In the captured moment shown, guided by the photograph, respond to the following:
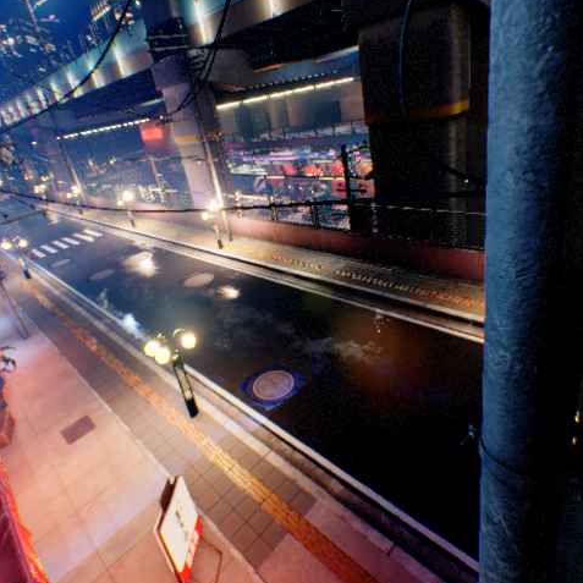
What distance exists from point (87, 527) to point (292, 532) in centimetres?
378

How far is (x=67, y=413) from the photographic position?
10.1 m

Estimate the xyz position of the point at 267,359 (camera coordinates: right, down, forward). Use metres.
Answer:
(-0.71, 1.86, 11.08)

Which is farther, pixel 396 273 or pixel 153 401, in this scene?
pixel 396 273

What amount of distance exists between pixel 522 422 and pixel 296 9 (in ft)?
58.5

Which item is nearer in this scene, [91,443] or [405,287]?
[91,443]

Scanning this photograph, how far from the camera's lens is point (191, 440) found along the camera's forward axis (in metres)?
8.68

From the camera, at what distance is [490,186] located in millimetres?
817

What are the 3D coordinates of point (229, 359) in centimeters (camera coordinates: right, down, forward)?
(-182, 192, 1136)

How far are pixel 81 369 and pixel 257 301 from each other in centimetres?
600

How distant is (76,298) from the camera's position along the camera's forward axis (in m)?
17.1

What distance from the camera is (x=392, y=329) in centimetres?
1138

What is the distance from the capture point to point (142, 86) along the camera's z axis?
2994 centimetres

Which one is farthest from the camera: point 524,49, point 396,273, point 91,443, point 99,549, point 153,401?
point 396,273

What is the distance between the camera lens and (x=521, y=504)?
3.71 ft

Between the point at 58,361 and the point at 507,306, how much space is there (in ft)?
46.5

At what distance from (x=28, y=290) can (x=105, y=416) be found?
40.6 feet

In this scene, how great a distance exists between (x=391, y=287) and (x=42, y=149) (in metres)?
47.5

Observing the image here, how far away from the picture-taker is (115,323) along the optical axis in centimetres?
1445

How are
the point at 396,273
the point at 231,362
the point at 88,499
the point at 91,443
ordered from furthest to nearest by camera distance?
the point at 396,273
the point at 231,362
the point at 91,443
the point at 88,499

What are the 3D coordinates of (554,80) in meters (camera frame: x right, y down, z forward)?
(0.43, -0.35, 0.64)

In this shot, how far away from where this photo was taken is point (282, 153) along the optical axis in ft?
123

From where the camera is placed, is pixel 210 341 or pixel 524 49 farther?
pixel 210 341
